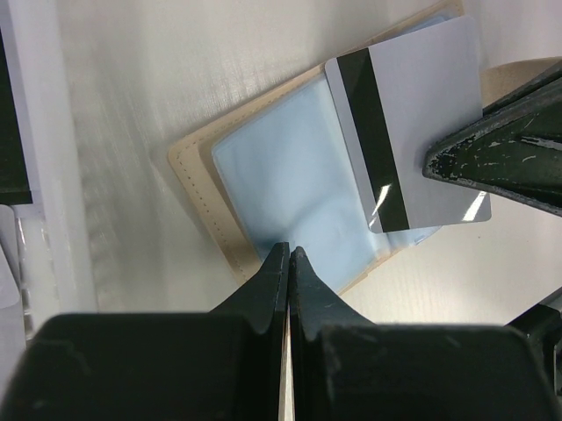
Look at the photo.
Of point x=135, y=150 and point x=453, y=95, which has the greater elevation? point x=453, y=95
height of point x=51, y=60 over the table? 0 cm
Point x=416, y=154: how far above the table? 2 cm
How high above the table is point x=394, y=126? 2 cm
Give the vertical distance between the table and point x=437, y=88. 3 cm
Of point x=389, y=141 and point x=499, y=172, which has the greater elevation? point x=499, y=172
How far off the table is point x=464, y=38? 3 cm
